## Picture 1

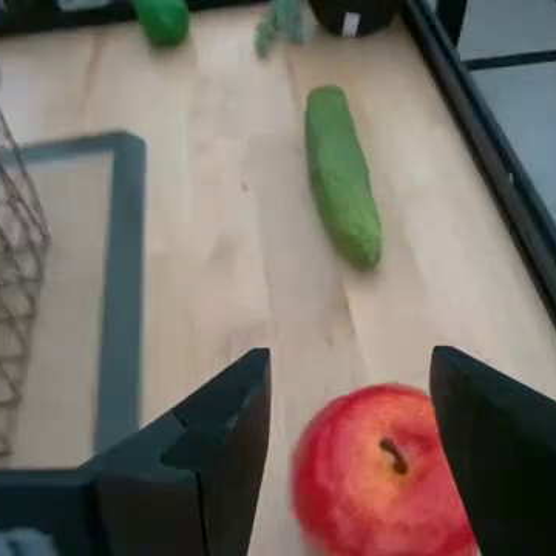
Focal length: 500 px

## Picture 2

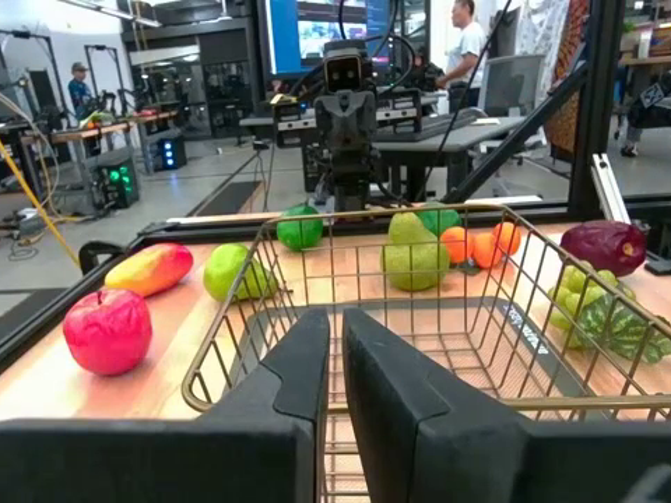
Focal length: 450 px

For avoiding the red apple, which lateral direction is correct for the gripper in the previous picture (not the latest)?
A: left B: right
A: left
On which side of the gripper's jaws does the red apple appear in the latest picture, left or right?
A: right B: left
B: left
